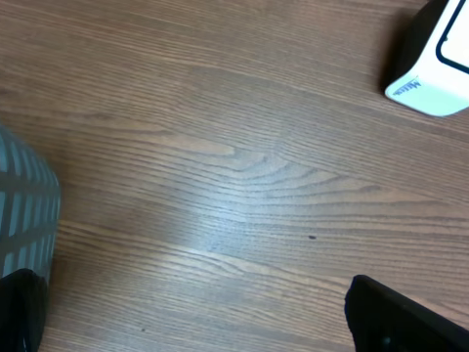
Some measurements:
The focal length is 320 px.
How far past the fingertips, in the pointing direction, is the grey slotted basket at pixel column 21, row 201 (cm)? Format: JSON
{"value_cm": 11.1}
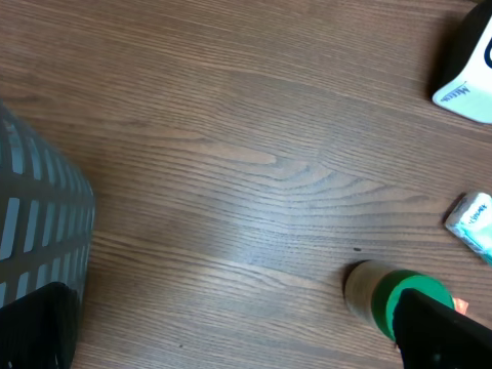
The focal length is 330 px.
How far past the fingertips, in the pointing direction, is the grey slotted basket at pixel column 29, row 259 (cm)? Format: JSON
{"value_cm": 6.7}
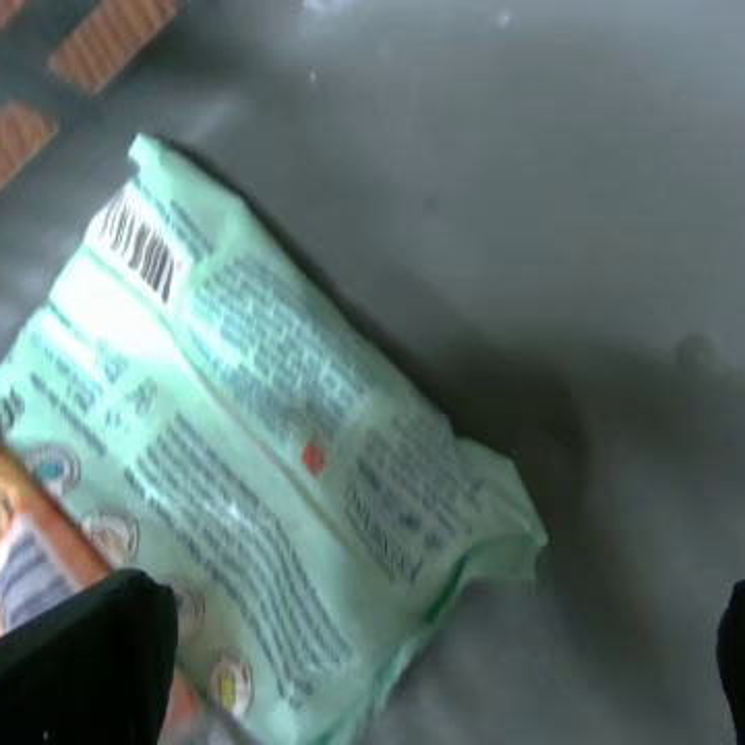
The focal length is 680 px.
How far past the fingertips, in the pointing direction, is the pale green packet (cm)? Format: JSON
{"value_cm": 4.0}
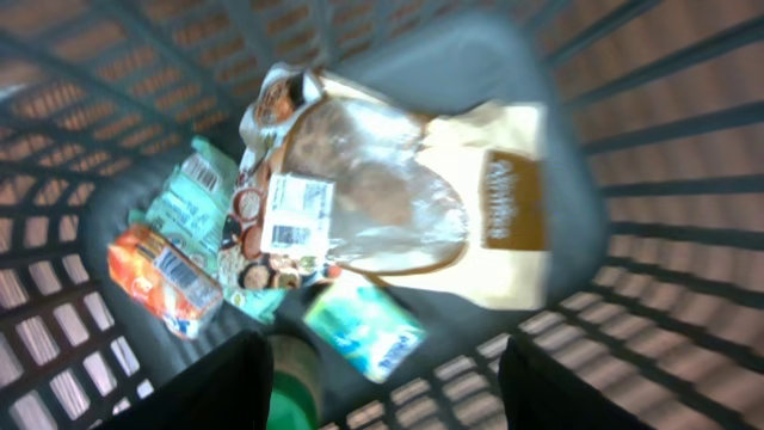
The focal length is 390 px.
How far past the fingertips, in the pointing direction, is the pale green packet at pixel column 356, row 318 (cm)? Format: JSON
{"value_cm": 14.8}
